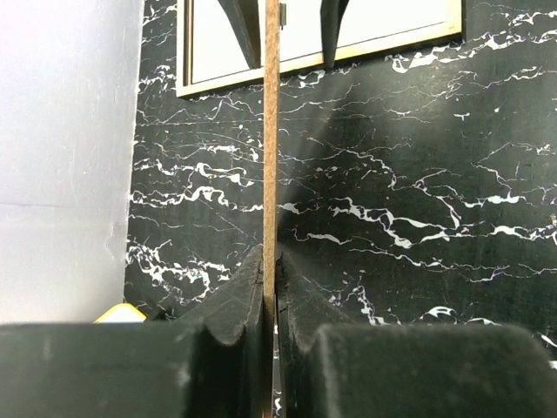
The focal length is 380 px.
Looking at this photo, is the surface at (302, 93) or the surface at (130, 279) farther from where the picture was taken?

The surface at (130, 279).

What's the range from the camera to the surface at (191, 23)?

64.6 centimeters.

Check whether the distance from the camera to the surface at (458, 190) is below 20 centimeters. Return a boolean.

False

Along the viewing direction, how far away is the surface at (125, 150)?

71.7 centimeters.

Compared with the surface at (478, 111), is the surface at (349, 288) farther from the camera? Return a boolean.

True

